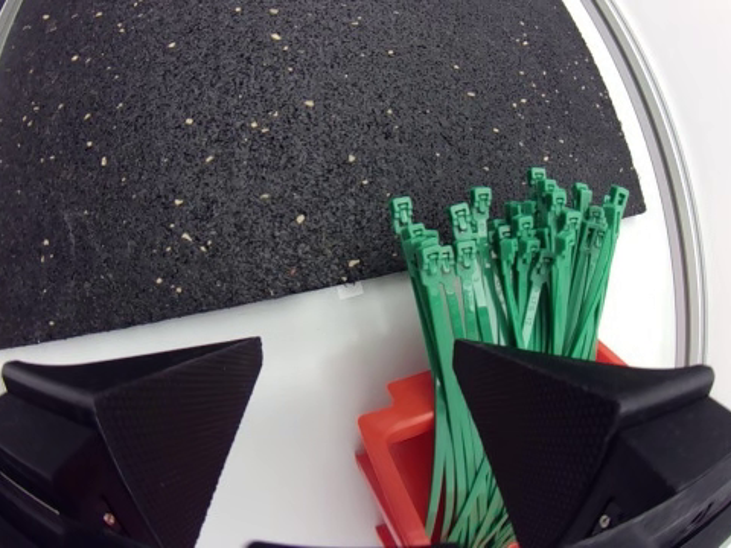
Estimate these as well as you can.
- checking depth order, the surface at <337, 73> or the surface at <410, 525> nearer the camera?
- the surface at <410, 525>
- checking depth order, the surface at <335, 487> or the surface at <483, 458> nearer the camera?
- the surface at <483, 458>
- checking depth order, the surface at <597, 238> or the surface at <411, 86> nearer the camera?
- the surface at <597, 238>
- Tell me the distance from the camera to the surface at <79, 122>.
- 151 mm
